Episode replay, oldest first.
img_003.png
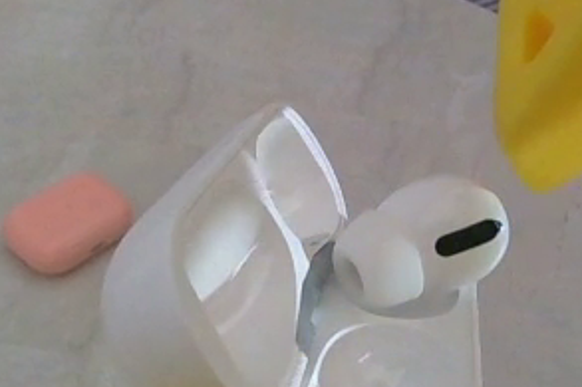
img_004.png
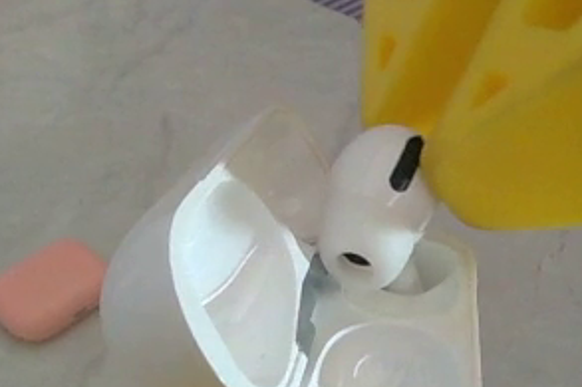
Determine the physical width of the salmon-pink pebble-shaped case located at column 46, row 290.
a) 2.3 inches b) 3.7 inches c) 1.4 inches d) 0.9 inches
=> a
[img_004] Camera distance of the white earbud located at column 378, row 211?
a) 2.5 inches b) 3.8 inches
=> b
